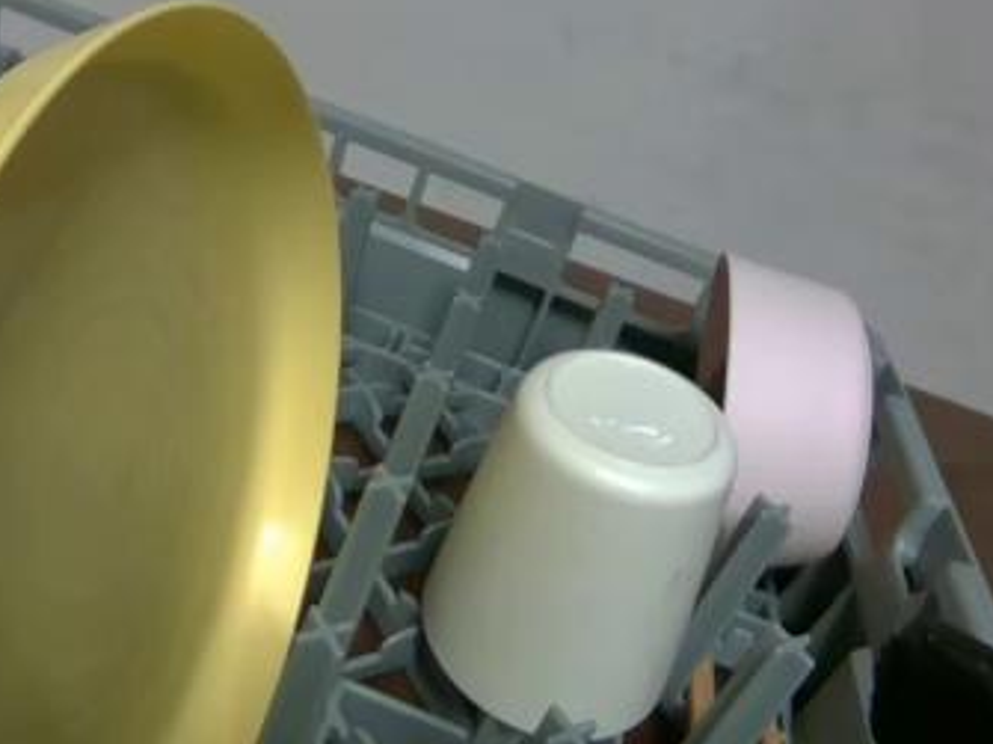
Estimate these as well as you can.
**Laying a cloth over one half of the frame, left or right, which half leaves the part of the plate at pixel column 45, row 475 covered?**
left

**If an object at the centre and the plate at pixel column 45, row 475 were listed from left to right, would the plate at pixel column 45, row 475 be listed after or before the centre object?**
before

